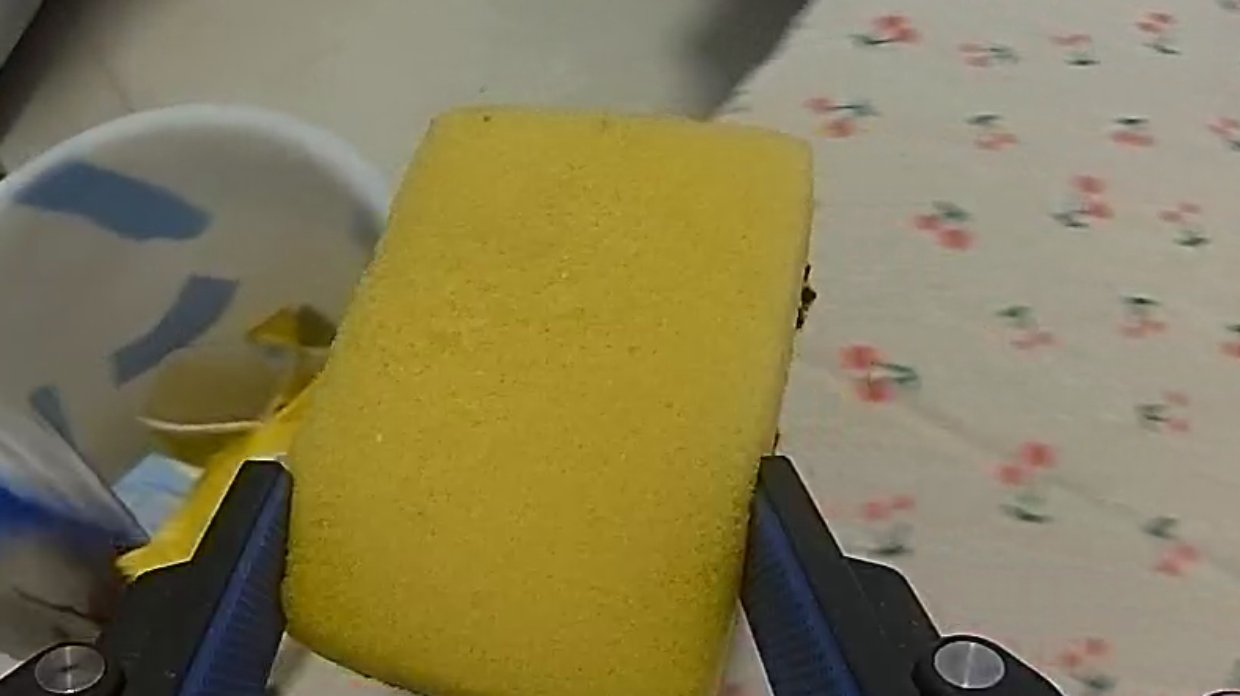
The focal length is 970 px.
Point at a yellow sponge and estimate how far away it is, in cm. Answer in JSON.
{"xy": [533, 431], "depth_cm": 11.7}
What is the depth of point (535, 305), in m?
0.13
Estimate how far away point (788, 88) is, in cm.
25.3
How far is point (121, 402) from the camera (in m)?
0.36
